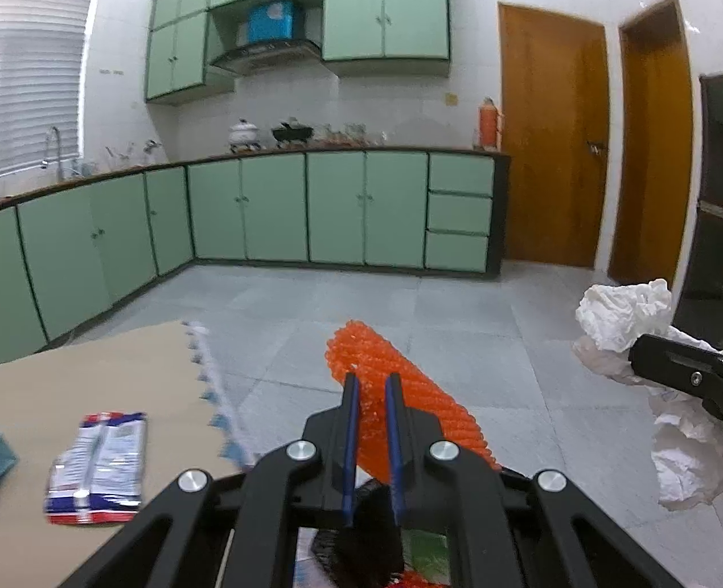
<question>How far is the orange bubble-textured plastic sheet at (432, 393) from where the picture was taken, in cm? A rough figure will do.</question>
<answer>I'd say 13 cm.</answer>
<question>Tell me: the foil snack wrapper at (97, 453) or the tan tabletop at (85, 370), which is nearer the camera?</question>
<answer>The foil snack wrapper, by the look of it.</answer>
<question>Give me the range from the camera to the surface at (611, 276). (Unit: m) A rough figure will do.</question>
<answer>Depth: 2.21 m.</answer>
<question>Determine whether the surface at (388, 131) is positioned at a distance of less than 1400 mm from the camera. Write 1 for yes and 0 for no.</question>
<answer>0</answer>
